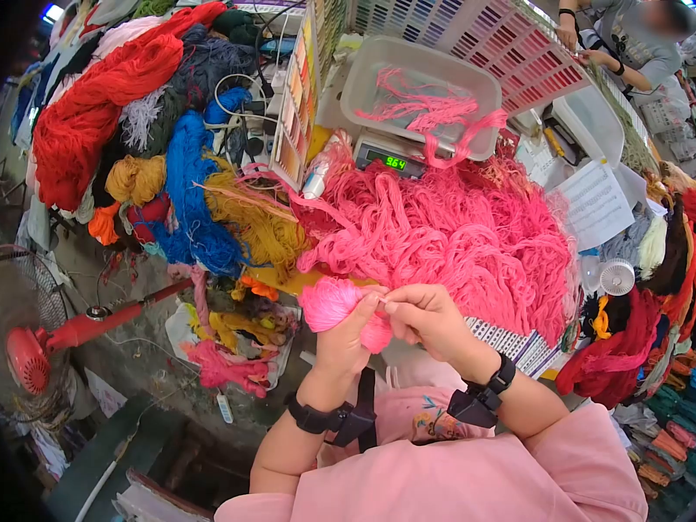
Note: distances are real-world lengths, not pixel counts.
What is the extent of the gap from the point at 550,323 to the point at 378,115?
26.66 inches

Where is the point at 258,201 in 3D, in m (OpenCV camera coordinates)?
(-0.171, -0.111, 0.477)

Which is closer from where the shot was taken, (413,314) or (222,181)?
(413,314)

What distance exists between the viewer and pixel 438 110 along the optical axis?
1.453 ft

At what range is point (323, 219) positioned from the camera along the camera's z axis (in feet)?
1.72

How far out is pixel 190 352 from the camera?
113.2cm

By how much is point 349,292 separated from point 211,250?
0.34 m

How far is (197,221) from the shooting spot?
0.46 metres

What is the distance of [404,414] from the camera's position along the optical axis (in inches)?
13.45

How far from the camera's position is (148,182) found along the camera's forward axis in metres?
0.39

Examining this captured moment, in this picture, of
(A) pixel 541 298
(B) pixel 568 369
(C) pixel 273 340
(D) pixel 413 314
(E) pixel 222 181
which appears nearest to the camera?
(D) pixel 413 314

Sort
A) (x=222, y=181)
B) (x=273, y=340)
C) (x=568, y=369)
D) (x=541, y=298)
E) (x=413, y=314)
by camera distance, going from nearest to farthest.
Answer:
(x=413, y=314) < (x=222, y=181) < (x=541, y=298) < (x=568, y=369) < (x=273, y=340)

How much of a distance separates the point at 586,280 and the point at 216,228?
100.4 centimetres

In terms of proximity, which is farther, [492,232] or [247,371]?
[247,371]

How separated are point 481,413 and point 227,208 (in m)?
0.50

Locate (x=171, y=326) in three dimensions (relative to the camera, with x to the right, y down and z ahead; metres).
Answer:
(-0.869, 0.311, 1.070)

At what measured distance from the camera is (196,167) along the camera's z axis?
432mm

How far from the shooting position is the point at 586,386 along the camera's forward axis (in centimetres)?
56.8

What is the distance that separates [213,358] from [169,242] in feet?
2.61

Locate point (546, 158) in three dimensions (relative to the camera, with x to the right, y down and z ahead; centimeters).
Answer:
(53.0, -28.1, 53.8)

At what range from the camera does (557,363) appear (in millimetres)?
633

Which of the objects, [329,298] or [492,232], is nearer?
[329,298]

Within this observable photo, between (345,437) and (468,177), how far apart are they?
0.51 meters
